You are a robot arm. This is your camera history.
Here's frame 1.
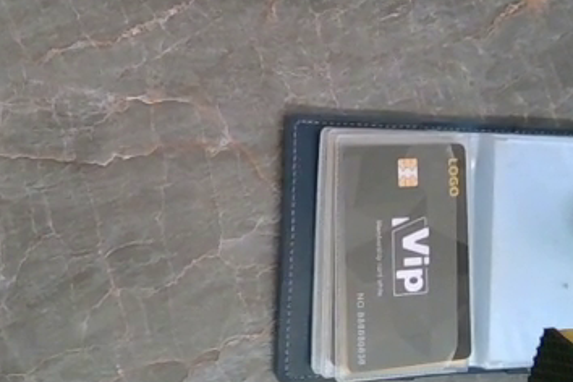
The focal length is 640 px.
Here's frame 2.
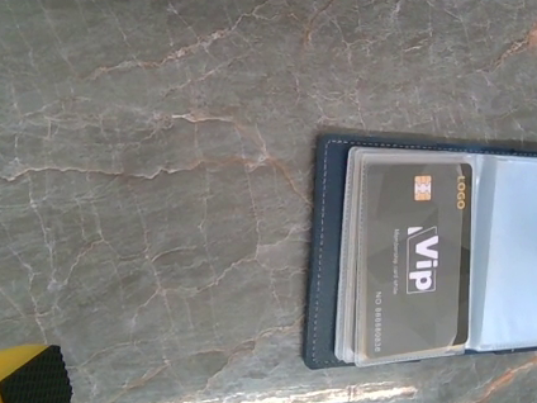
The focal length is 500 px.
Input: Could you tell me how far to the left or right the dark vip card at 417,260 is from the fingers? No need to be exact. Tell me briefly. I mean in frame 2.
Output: For the dark vip card at 417,260: 5 cm right.
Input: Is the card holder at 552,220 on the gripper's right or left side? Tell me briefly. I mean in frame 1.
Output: Right, judging by the image.
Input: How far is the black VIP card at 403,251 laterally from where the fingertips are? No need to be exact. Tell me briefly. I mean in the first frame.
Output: 7 cm right, more or less.
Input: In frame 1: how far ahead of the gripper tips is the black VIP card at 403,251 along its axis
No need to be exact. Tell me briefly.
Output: Close to 13 cm.
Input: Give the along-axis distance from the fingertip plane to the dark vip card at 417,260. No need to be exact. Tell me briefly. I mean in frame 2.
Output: Close to 12 cm.
